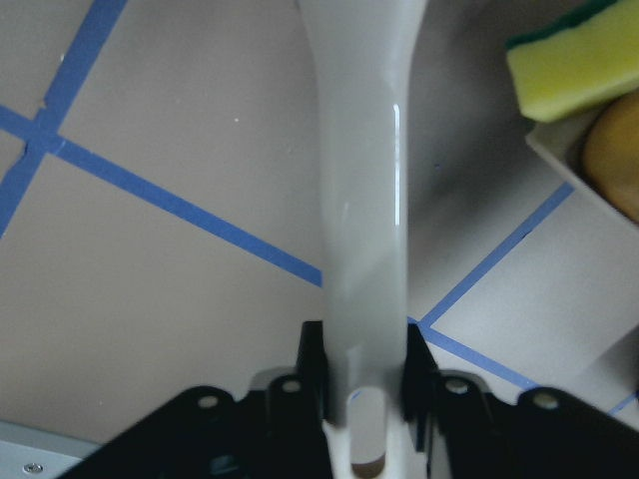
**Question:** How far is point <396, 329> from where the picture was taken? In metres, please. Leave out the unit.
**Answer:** 0.129

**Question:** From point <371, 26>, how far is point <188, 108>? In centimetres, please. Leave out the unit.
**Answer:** 11.7

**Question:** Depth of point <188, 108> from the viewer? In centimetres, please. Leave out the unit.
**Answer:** 20.4

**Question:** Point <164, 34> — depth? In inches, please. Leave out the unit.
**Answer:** 7.4

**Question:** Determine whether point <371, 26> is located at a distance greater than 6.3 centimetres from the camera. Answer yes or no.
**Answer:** yes

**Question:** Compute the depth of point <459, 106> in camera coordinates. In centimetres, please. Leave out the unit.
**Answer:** 22.7

